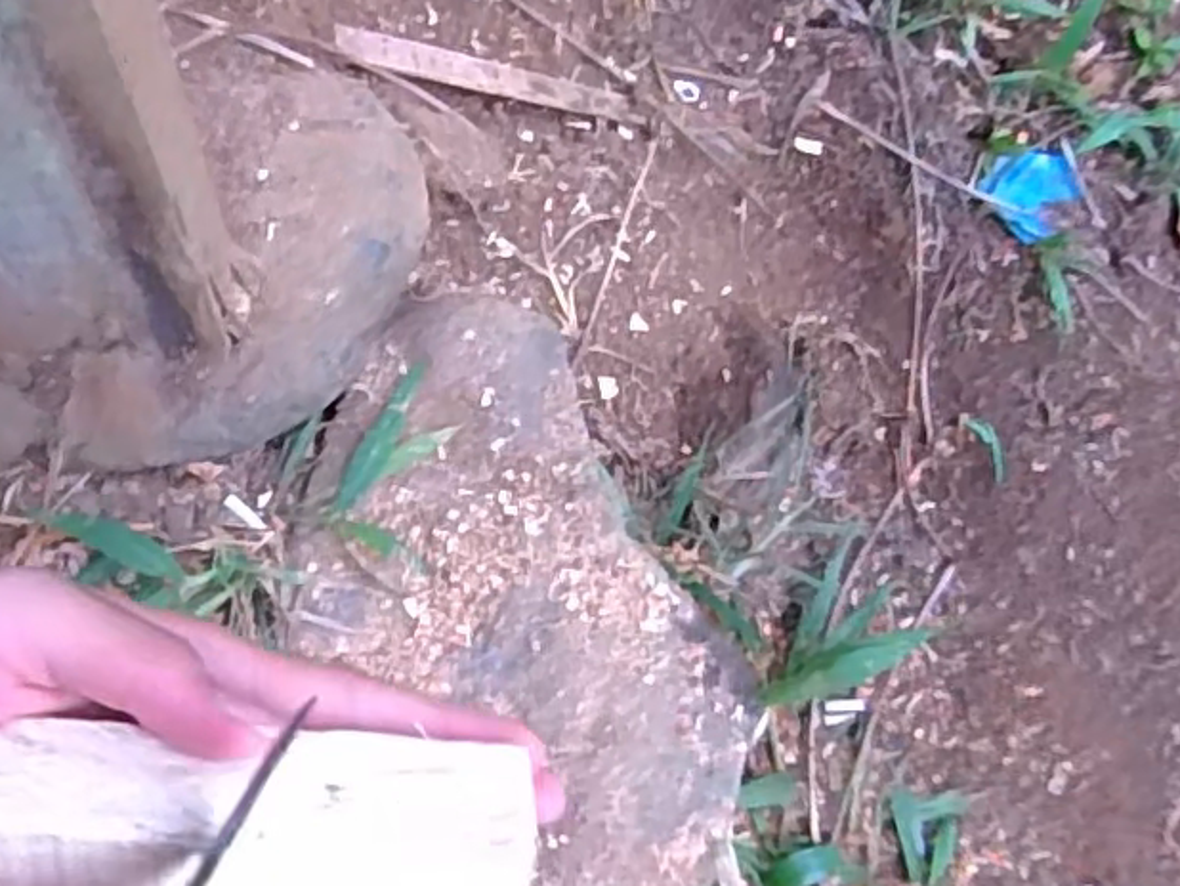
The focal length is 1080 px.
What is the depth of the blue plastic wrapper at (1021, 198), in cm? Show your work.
Endpoints: (1002, 157), (1055, 233)
True size ≈ 7.0 cm
Size in the image = √((1055 − 1002)² + (233 − 157)²) = 93 px
Distance = focal length × true size / size in the image = 1080 × 7.0 / 93 = 81.3 cm
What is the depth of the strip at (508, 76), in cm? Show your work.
Endpoints: (334, 41), (634, 111)
True size ≈ 17.2 cm
Size in the image = √((634 − 334)² + (111 − 41)²) = 308 px
Distance = focal length × true size / size in the image = 1080 × 17.2 / 308 = 60.3 cm
